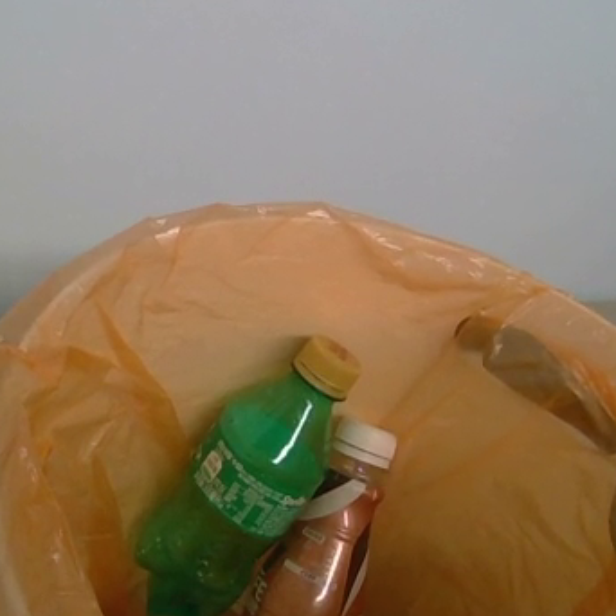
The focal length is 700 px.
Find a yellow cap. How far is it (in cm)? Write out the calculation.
Position in the image: (326, 366)
Edge pixels: (302, 347), (353, 384)
Apparent span = sqrt((353 - 302)**2 + (384 - 347)**2) = 63 px
Real span ~ 3.1 cm
Distance from the camera = focal length * real span / apparent span = 700 * 3.1 / 63 = 34.4 cm
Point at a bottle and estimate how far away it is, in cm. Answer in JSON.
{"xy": [254, 471], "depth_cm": 33.5}
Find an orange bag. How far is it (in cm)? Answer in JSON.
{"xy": [107, 371], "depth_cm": 30.1}
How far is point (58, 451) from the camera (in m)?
0.277
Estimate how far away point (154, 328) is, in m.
0.321
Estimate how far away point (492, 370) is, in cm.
32.8
